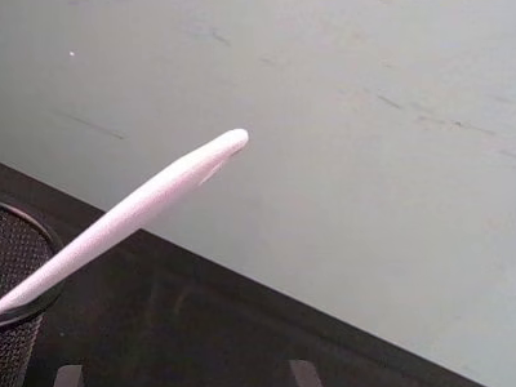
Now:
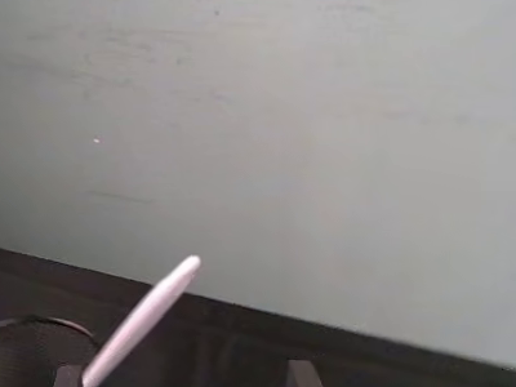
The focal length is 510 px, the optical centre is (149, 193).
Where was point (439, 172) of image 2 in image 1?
[421, 173]
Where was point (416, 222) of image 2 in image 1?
[382, 219]
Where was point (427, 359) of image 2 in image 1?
[390, 353]
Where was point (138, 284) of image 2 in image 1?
[94, 210]
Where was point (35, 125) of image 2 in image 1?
[7, 20]
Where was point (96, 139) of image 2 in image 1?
[71, 52]
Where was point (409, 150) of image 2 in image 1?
[398, 143]
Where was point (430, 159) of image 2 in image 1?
[416, 157]
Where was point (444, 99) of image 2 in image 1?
[449, 99]
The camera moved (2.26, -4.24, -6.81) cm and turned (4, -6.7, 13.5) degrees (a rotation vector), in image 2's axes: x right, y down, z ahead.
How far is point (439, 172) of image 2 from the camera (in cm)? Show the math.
Match in image 1: (421, 173)
Lens distortion: small
Corrected for the turn = (421, 173) rotated by (-4, 6.7, -13.5) degrees = (492, 134)
Shift in x = 492 - 439 = 53 px
Pixels from centre = 492 - 149 = 343 px
Depth = (focal length * move right - pixels from centre * move ahead) / shift = (510 * 2.26 - 343 * (-6.81)) / 53 = (1152.6 - (-2335.83)) / 53 = 3488.43 / 53 = 65.8 cm
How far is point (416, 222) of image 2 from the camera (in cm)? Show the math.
Match in image 1: (382, 219)
Lens distortion: small
Corrected for the turn = (382, 219) rotated by (-4, 6.7, -13.5) degrees = (463, 191)
Shift in x = 463 - 416 = 47 px
Pixels from centre = 463 - 149 = 314 px
Depth = (focal length * move right - pixels from centre * move ahead) / shift = (510 * 2.26 - 314 * (-6.81)) / 47 = (1152.6 - (-2138.34)) / 47 = 3290.94 / 47 = 70.0 cm
